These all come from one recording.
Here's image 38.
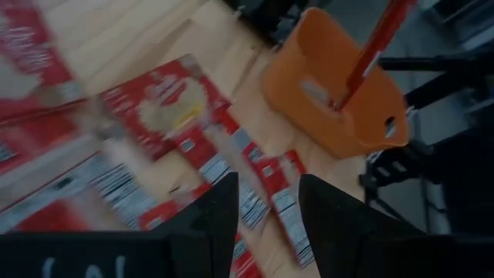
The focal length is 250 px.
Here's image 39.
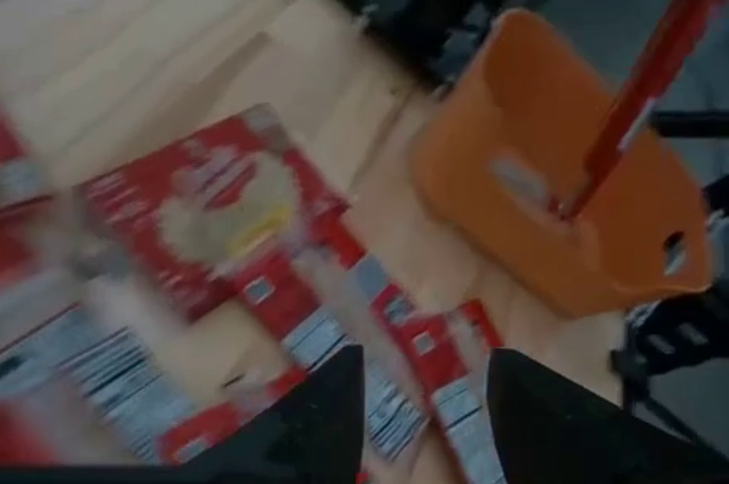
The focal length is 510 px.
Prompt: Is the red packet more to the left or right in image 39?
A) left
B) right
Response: A

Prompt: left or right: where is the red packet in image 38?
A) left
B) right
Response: A

